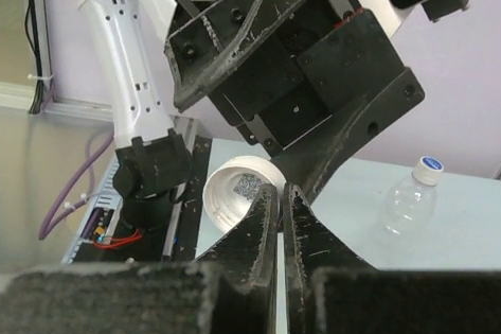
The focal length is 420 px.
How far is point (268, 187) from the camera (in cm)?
13.9
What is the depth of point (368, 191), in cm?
78.5
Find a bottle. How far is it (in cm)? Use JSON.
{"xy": [408, 208], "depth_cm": 52.4}
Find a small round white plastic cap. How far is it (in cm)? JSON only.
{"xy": [231, 187], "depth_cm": 15.9}
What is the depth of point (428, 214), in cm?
52.7
